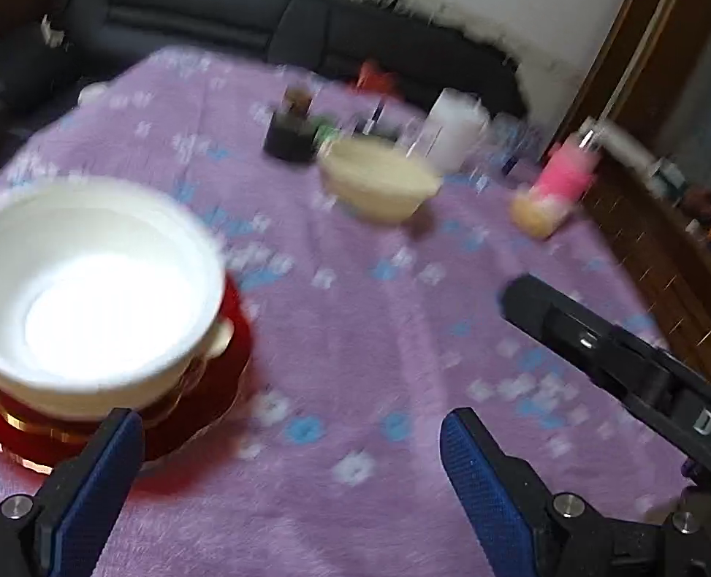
Question: distance camera point [48, 294]
Answer: Approx. 227mm.

Question: Estimate the real-world distance between point [301, 376] and point [616, 142].
Answer: Approx. 1496mm.

Question: Camera distance of point [305, 59]?
Answer: Approx. 1395mm.

Question: Which one is closer to the lens, point [48, 463] or point [558, 280], in this image?
Answer: Point [48, 463].

Question: Need the farther of point [293, 548] and point [301, 376] from the camera.
Answer: Point [301, 376].

Question: From point [293, 548], how far is point [48, 294]?
Answer: Approx. 210mm.

Question: Quick one: depth of point [616, 142]?
Answer: Approx. 1313mm.

